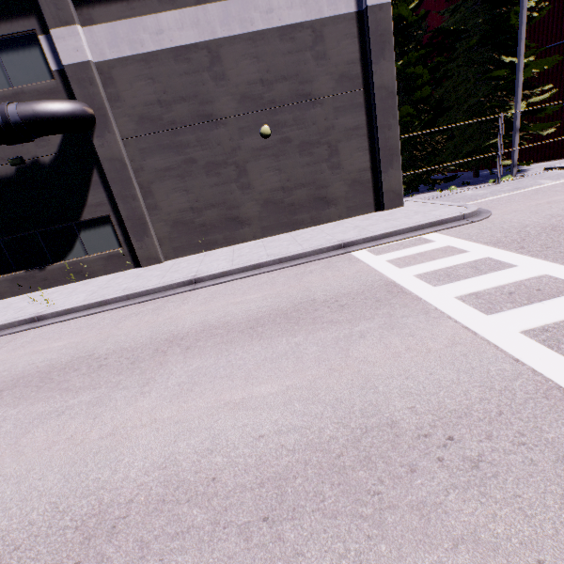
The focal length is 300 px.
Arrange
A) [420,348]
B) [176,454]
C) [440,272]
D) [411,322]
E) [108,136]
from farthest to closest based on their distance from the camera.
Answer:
[108,136] → [440,272] → [411,322] → [420,348] → [176,454]

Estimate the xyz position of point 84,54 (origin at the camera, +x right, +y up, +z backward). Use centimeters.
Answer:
(-684, 786, -1050)

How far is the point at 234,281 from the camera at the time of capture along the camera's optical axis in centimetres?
936

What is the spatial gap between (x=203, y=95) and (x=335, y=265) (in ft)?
27.8

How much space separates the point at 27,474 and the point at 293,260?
777 cm

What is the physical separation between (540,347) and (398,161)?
11049 mm

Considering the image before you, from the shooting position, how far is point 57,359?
6669mm

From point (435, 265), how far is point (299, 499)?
621cm

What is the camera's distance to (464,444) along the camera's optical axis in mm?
2921

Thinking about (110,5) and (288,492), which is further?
(110,5)

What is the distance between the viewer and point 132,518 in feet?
9.50

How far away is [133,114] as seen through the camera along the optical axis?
1143 centimetres

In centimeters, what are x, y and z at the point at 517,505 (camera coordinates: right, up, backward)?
(187, -177, -236)

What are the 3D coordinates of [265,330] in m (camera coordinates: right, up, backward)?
(-0.33, -0.97, -5.95)

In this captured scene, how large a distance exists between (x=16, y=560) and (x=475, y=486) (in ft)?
13.8

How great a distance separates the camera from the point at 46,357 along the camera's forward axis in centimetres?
689

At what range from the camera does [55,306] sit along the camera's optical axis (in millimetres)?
9891

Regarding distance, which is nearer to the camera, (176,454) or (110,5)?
(176,454)

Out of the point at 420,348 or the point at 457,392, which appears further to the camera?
the point at 420,348

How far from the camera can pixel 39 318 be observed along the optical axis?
9.39 metres

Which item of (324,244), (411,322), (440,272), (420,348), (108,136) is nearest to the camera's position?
(420,348)

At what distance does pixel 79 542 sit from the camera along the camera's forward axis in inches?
109

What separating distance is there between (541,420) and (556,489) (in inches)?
29.4
